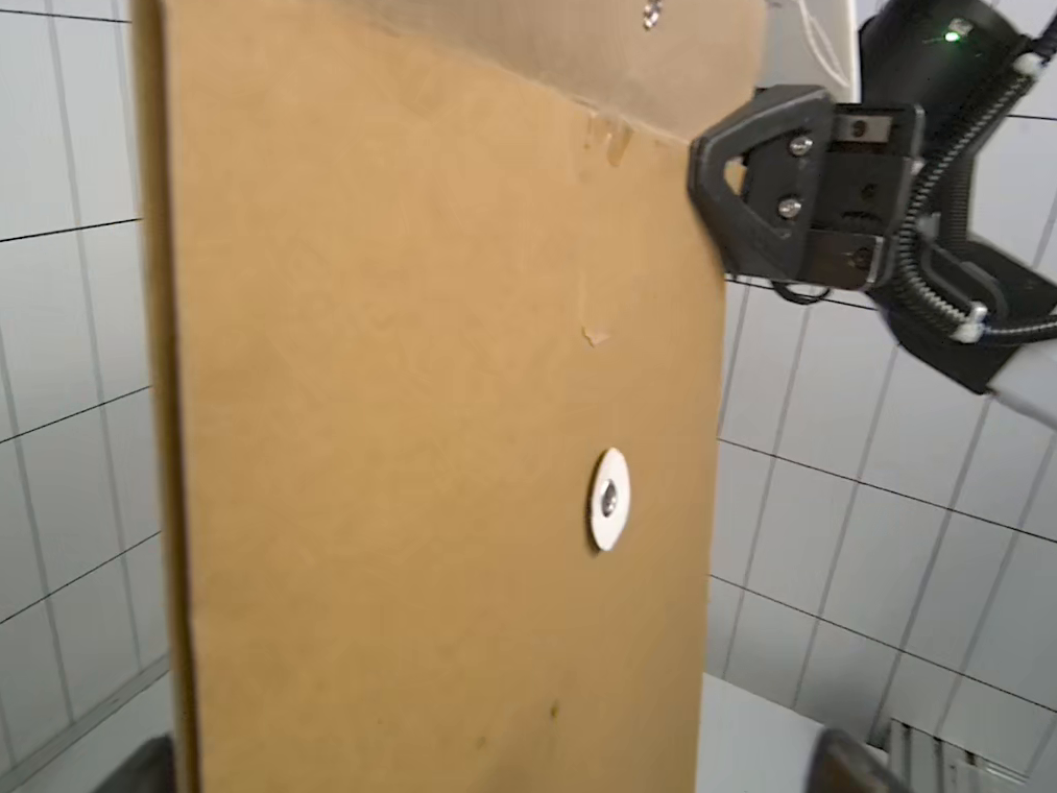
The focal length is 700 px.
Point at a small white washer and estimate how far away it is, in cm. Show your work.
Pixel: (609, 506)
Edges: (609, 448), (609, 549)
Apparent size = 549 − 448 = 101 px
Physical size ≈ 2.8 cm
Distance from the camera = focal length × physical size / apparent size = 700 × 2.8 / 101 = 19.4 cm
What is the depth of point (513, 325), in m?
0.135
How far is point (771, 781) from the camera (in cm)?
69.4
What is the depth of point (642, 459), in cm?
20.7
